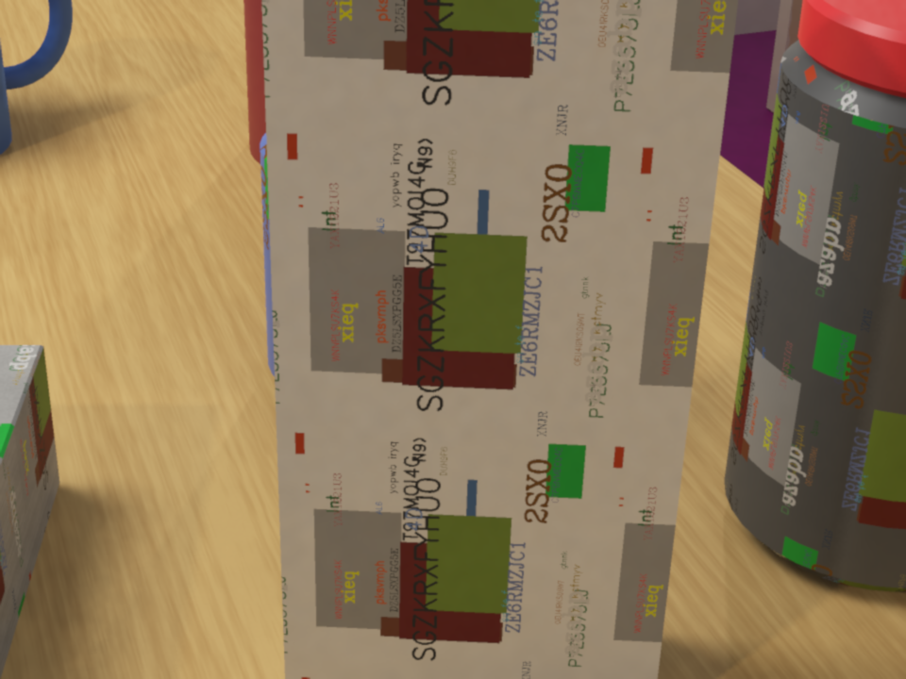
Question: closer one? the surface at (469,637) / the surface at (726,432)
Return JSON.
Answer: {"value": "surface at (469,637)"}

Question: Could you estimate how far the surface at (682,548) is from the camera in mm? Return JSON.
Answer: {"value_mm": 431}

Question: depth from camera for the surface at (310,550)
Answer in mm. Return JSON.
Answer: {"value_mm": 348}

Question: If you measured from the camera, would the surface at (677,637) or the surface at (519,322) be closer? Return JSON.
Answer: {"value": "surface at (519,322)"}

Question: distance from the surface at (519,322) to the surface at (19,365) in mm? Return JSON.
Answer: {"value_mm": 163}

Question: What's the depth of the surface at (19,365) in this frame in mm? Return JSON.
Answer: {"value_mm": 416}

